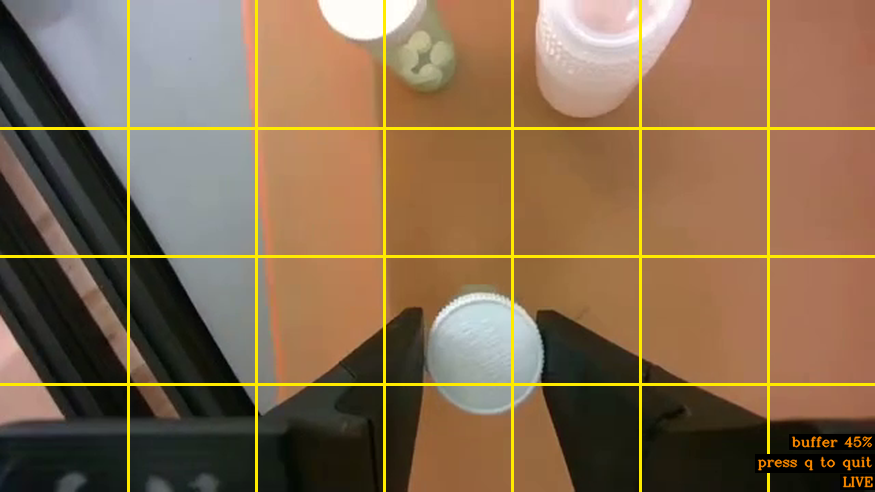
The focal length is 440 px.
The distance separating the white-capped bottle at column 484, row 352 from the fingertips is 1.6 centimeters.
